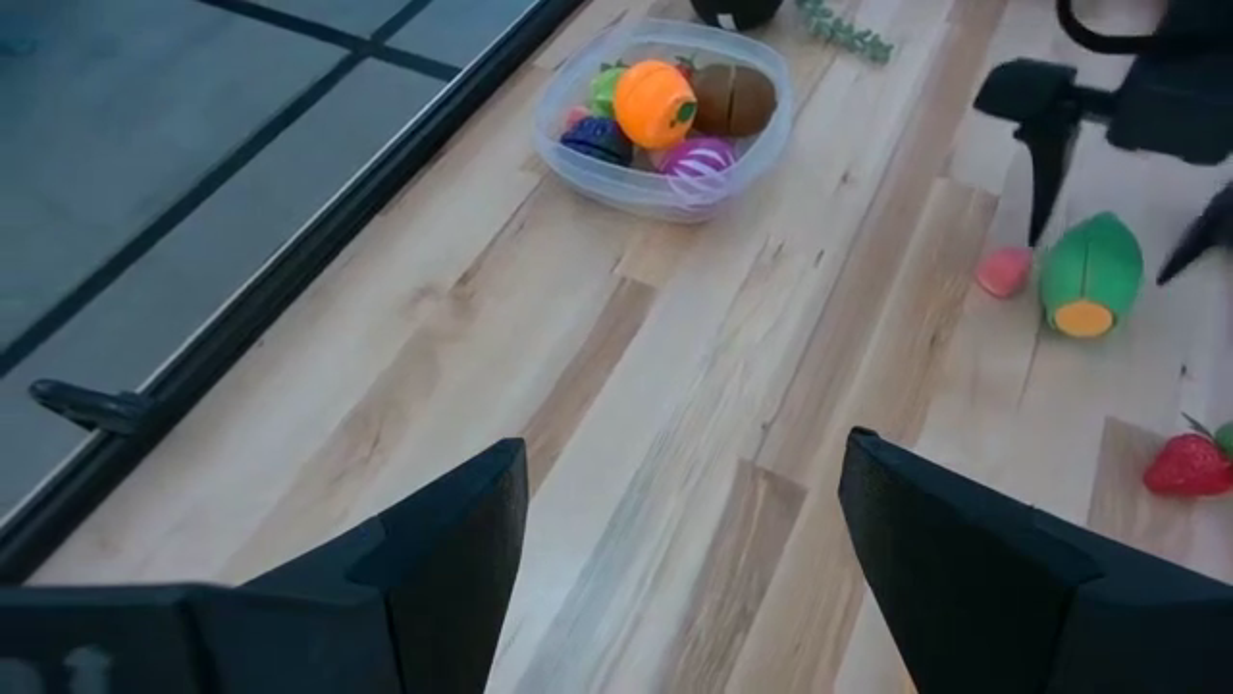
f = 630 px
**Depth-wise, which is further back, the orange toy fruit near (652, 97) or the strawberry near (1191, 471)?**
orange toy fruit

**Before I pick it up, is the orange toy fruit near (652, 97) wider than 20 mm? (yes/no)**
yes

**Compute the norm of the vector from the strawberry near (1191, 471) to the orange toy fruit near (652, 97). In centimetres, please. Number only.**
35.8

